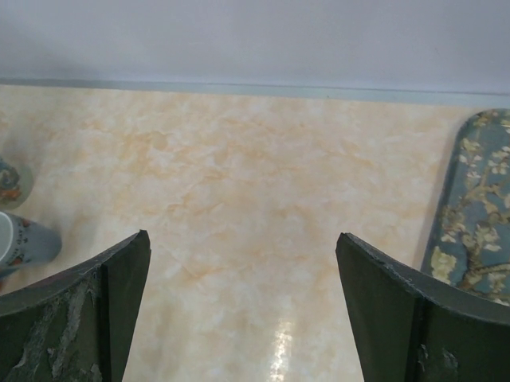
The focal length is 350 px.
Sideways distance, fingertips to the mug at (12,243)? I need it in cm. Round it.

left 28 centimetres

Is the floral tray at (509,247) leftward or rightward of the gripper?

right

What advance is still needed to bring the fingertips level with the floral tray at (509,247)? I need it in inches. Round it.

~4 inches

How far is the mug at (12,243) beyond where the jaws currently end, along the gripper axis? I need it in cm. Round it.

~13 centimetres

